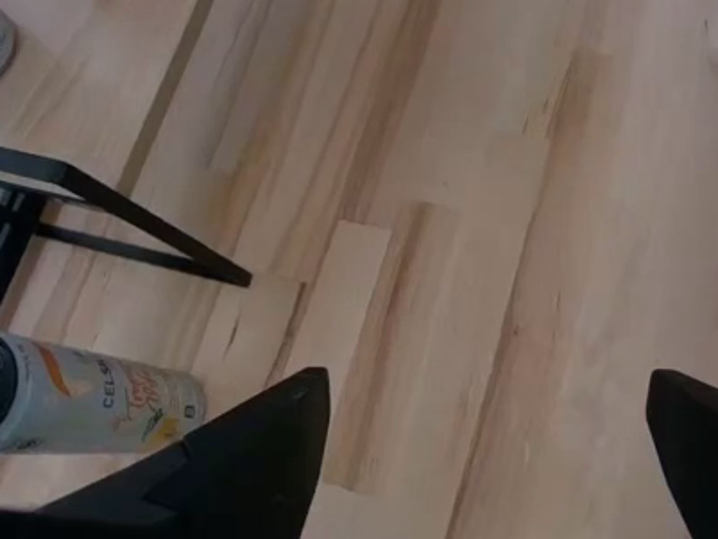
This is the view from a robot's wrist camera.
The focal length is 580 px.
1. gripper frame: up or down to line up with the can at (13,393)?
down
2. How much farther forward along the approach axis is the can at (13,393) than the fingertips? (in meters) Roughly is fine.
0.13
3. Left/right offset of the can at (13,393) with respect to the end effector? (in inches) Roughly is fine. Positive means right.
-8
